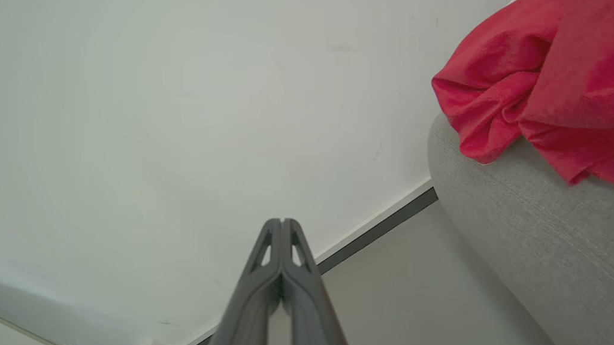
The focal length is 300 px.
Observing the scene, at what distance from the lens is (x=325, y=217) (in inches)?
29.08

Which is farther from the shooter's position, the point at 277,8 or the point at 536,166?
the point at 277,8

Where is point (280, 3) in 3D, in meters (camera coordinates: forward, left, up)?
(0.537, 0.047, 0.288)

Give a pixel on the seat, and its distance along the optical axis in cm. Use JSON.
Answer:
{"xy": [549, 221], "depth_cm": 22.4}

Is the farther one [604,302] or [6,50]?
[6,50]

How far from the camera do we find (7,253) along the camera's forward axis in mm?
698

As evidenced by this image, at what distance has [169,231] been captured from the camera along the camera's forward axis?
0.713 metres

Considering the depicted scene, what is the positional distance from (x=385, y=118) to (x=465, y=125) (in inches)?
14.14

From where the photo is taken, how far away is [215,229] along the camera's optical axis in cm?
72.2

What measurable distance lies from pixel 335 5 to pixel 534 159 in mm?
428

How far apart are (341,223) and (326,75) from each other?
356mm

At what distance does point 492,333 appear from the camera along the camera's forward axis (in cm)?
46.4

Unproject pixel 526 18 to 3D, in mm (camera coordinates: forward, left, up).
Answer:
(234, -159, 112)

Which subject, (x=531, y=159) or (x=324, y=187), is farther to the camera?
(x=324, y=187)

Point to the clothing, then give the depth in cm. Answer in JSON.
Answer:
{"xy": [555, 72], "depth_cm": 20.1}

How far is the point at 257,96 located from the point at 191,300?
63.0 cm

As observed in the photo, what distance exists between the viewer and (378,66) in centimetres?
59.7

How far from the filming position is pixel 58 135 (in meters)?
0.588

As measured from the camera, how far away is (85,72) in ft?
1.793
